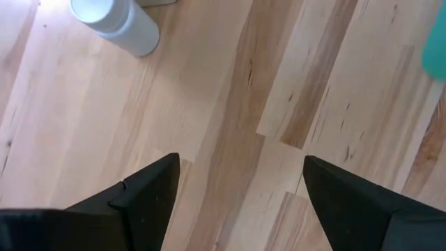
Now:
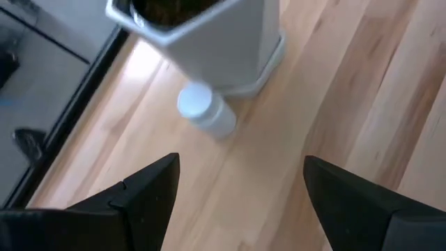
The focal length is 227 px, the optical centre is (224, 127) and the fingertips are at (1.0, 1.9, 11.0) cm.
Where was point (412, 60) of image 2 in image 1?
out of view
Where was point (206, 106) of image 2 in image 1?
[109, 7]
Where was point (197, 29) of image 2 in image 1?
out of view
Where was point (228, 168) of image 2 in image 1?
[159, 87]
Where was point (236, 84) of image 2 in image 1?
out of view
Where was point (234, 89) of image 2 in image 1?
out of view
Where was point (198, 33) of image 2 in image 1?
out of view
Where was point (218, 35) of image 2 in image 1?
out of view
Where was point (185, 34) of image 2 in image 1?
out of view
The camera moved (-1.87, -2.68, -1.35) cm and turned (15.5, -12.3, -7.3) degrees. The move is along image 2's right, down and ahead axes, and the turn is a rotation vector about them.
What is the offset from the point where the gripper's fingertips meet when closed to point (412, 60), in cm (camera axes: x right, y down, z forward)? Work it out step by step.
Match in image 1: out of view, so can't triangulate
Depth by eye ≈ 22.1 cm
Right of the camera ≈ 18.7 cm
Down from the camera ≈ -6.7 cm
From the fingertips = (right, down, depth) − fingertips = (18.7, -6.7, 22.1) − (1.0, 1.9, 11.0) = (17.7, -8.6, 11.1) cm
If I closed now, would that point be between the fingertips? no
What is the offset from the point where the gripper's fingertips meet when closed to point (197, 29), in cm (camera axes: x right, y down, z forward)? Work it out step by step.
Match in image 1: out of view, so can't triangulate
Depth by eye ≈ 14.6 cm
Right of the camera = (x − centre x) × depth / focal length = (197 − 224) × 14.6 / 227 = -1.7 cm
Down from the camera = (y − centre y) × depth / focal length = (29 − 127) × 14.6 / 227 = -6.3 cm
From the fingertips = (right, down, depth) − fingertips = (-1.7, -6.3, 14.6) − (1.0, 1.9, 11.0) = (-2.7, -8.2, 3.6) cm
If I closed now, would that point be between the fingertips? no
